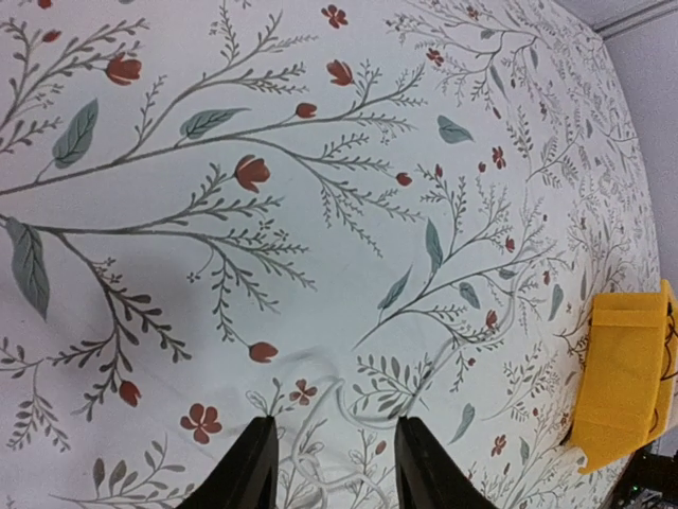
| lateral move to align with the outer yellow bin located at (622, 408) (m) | 0.243 right |
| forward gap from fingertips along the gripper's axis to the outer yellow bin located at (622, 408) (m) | 0.079 |
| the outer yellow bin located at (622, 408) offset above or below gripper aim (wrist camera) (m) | 0.130 down |
